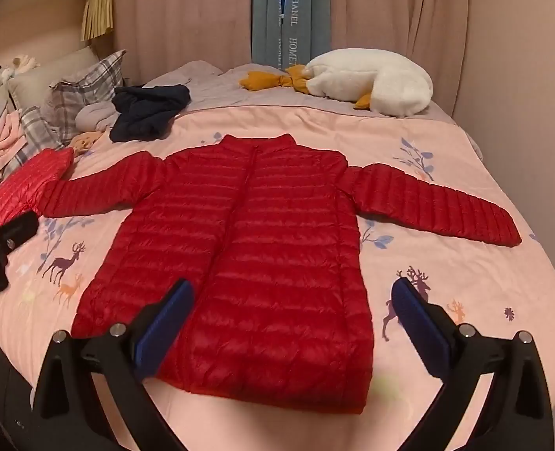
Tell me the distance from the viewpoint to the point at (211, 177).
47.5 cm
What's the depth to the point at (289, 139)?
56.7 cm
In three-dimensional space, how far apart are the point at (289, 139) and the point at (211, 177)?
22.0 cm
